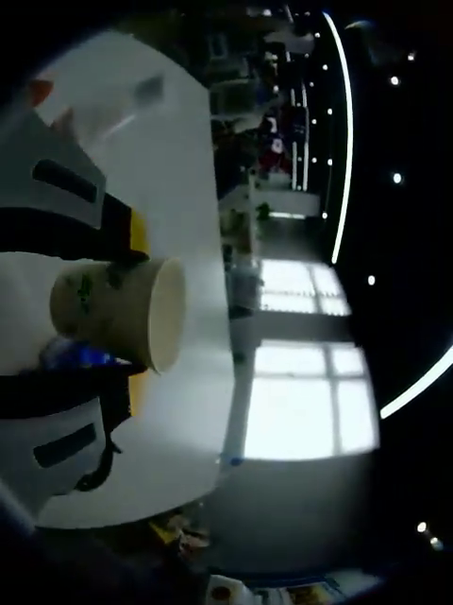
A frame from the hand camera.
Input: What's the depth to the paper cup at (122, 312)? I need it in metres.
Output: 0.08
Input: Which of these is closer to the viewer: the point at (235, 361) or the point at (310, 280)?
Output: point at (235, 361)
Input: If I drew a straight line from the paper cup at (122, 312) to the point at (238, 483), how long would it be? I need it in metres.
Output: 2.45
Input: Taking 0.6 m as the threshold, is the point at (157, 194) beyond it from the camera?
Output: No
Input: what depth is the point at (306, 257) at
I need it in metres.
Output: 4.77
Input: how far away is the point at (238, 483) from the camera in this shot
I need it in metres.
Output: 1.61
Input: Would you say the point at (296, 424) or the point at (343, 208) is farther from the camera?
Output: point at (343, 208)
